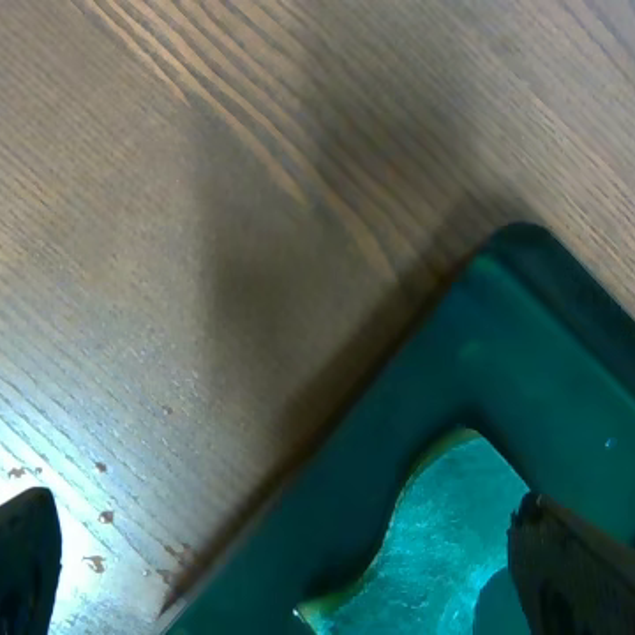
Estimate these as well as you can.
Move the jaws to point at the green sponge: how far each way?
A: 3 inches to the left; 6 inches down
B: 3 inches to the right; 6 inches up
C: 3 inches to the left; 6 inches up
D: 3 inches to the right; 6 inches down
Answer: D
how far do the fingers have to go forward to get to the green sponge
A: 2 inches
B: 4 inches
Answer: B
